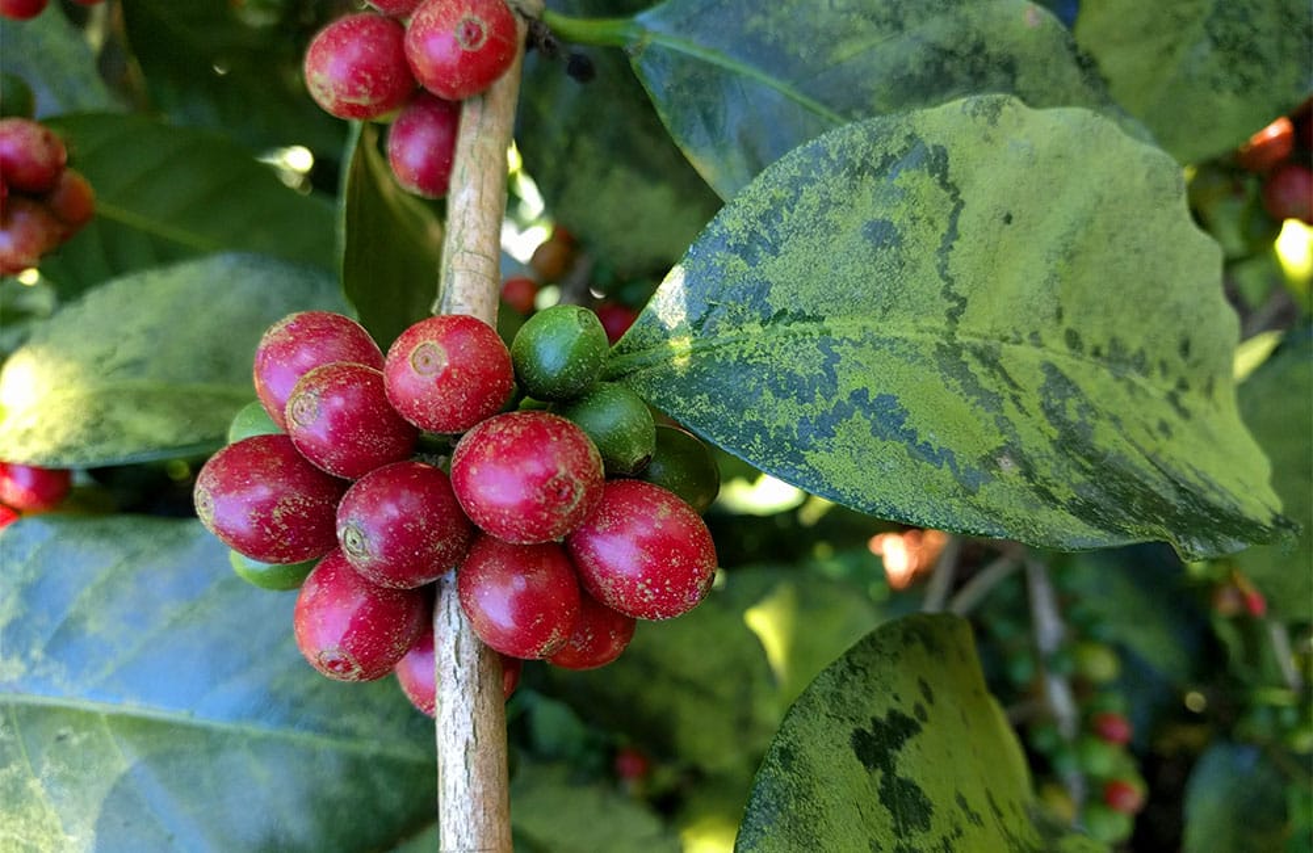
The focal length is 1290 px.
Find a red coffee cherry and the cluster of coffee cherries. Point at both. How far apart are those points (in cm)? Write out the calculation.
Red coffee cherry: at (268, 500), depth ≈ 13.2 cm
Cluster of coffee cherries: at (458, 494), depth ≈ 12.8 cm
Difference in the image plane ≈ 2.0 cm
Depth difference = 13.2 - 12.8 = 0.4 cm
Distance = √(difference in the image plane² + depth difference²) = √(2.0² + 0.4²) = 2.0 cm
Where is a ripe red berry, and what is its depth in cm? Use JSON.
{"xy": [644, 551], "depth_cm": 12.7}
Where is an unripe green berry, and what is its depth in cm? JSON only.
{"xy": [615, 425], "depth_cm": 13.5}
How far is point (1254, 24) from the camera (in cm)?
19.7
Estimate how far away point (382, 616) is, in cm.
13.3
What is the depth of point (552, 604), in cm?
12.8
